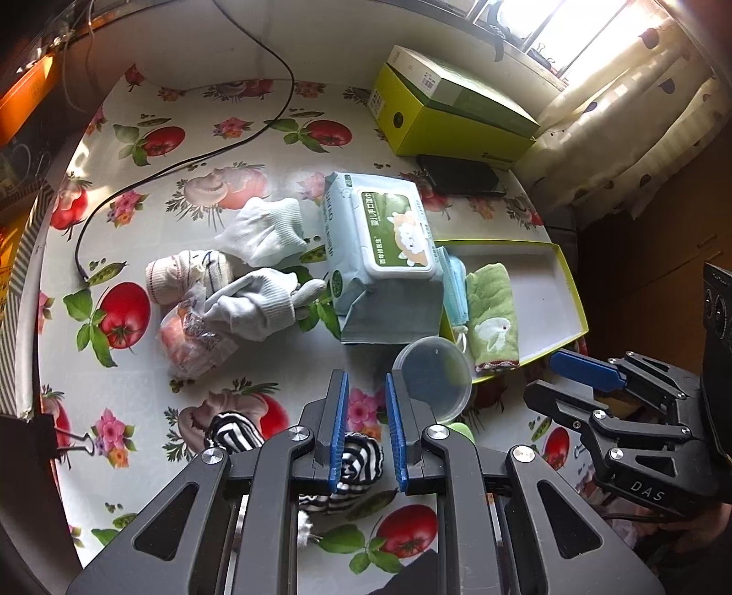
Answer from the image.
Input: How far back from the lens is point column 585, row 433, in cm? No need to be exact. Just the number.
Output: 10
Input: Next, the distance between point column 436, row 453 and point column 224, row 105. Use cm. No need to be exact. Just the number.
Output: 50
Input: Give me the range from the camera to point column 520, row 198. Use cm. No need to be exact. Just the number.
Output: 45
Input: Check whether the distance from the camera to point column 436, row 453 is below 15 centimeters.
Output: Yep.
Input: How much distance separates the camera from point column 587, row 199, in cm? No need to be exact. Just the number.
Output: 68
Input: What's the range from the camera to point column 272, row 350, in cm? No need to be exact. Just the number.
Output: 24
